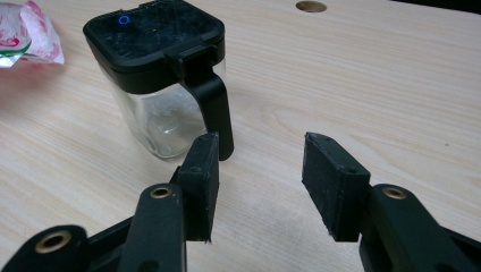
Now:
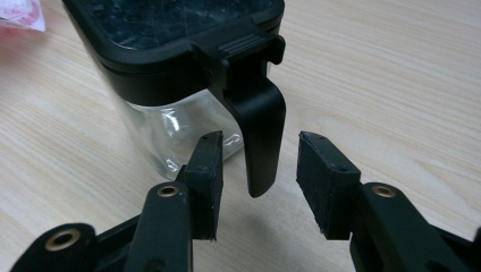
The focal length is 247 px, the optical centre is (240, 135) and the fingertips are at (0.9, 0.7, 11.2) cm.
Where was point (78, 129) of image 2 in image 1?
[92, 131]
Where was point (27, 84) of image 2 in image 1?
[52, 102]
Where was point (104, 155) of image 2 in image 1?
[112, 147]
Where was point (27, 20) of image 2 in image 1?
[50, 57]
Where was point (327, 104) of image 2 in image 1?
[283, 101]
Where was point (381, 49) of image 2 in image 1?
[330, 57]
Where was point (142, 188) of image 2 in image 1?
[141, 167]
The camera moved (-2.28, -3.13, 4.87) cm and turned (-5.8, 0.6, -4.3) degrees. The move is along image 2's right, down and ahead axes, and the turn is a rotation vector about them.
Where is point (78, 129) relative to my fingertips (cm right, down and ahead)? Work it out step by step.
In image 1: (92, 131)
Lens distortion: small
With the camera's turn undone = (92, 131) rotated by (5.8, -0.6, 4.3) degrees = (89, 94)
Shift in y = 94 - 129 = -35 px
Pixels from centre = 94 - 135 = -41 px
Depth = (focal length * move down - pixels from centre * move ahead) / shift = (247 * (-3.13) - (-41) * 4.87) / (-35) = (-773.11 - (-199.67)) / (-35) = -573.44 / (-35) = 16.4 cm
Right of the camera = (x - centre x) * depth / focal length = (78 - 240) * 16.4 / 247 = -10.8 cm
Down from the camera = (y - centre y) * depth / focal length = (129 - 135) * 16.4 / 247 = -0.4 cm
Offset = (right, down, depth) - fingertips = (-10.8, -0.4, 16.4) - (0.9, 0.7, 11.2) = (-11.7, -1.1, 5.2) cm
Between the fingers? no
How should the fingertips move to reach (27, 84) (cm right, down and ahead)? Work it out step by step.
In image 1: (52, 102)
Lens distortion: small
With the camera's turn undone = (52, 102) rotated by (5.8, -0.6, 4.3) degrees = (48, 61)
Shift in y = 61 - 84 = -23 px
Pixels from centre = 61 - 135 = -74 px
Depth = (focal length * move down - pixels from centre * move ahead) / shift = (247 * (-3.13) - (-74) * 4.87) / (-23) = (-773.11 - (-360.38)) / (-23) = -412.73 / (-23) = 17.9 cm
Right of the camera = (x - centre x) * depth / focal length = (27 - 240) * 17.9 / 247 = -15.4 cm
Down from the camera = (y - centre y) * depth / focal length = (84 - 135) * 17.9 / 247 = -3.7 cm
Offset = (right, down, depth) - fingertips = (-15.4, -3.7, 17.9) - (0.9, 0.7, 11.2) = (-16.3, -4.4, 6.7) cm
Between the fingers? no
